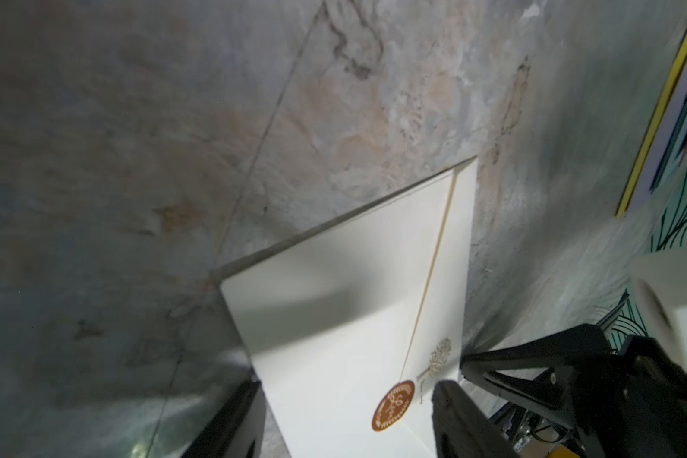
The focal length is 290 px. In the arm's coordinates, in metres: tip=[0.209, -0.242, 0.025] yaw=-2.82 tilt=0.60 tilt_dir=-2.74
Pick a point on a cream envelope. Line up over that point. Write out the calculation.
Cream envelope: at (348, 310)
Where the gripper would land: (318, 352)
Error right in the image ≈ 0.014 m
Error up in the image ≈ 0.012 m
Image right, in the arm's axes = (cos(yaw), sin(yaw)) = (cos(-2.82), sin(-2.82)) = (-0.949, -0.316)
Image up, in the arm's axes = (-sin(yaw), cos(yaw)) = (0.316, -0.949)
Move = error right × image right + error up × image up = 0.014 × (-0.949, -0.316) + 0.012 × (0.316, -0.949) = (-0.009, -0.016) m
New position = tip + move = (0.209, -0.242) + (-0.009, -0.016) = (0.200, -0.258) m
Length of the move = √((-0.009)² + (-0.016)²) = 0.018 m
Already lined up (within 0.02 m)? 0.018 < 0.02, so yes
